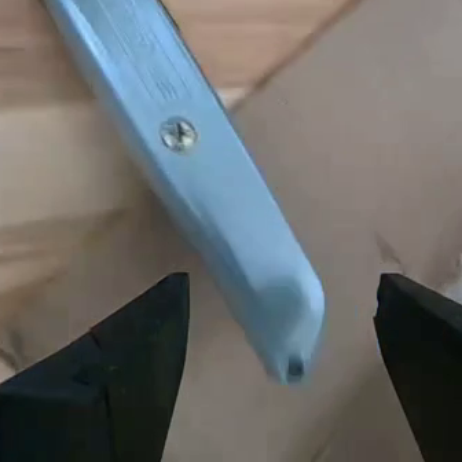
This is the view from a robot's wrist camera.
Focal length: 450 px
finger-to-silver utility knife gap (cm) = 5
